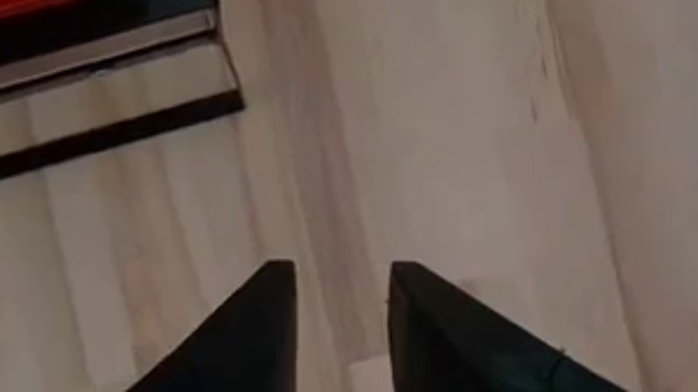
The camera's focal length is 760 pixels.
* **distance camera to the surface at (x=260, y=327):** 82mm
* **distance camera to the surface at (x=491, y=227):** 364mm
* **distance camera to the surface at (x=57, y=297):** 339mm
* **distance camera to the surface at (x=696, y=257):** 376mm
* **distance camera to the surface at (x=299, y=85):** 356mm
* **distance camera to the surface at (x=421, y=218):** 360mm
